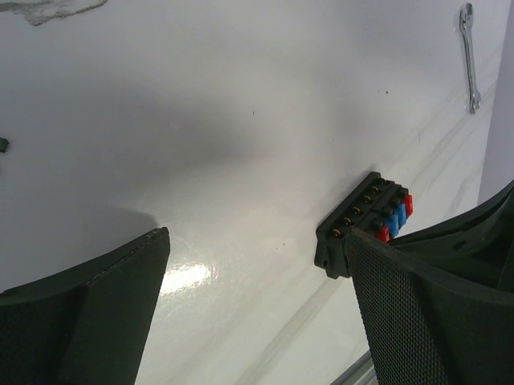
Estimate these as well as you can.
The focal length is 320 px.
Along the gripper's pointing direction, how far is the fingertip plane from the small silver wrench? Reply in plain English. Along the gripper's pointing direction, the small silver wrench lies ahead of the fingertips by 35.1 cm.
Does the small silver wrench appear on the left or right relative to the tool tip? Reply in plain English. Compared with the jaws, the small silver wrench is off to the right.
